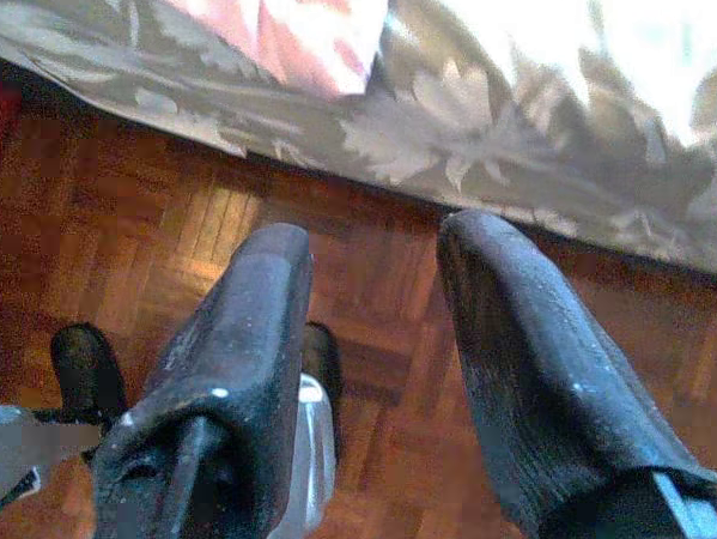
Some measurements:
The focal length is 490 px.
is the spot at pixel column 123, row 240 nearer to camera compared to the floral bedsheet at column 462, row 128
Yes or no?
no

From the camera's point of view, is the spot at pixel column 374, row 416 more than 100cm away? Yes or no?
no

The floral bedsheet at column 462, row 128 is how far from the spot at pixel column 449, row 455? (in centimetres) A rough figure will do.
They're about 51cm apart.

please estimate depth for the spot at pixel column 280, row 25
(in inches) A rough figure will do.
I'd estimate 10in.

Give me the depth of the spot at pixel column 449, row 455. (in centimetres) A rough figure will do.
The depth is 69cm.

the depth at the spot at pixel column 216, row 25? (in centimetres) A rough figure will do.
I'd say 26cm.

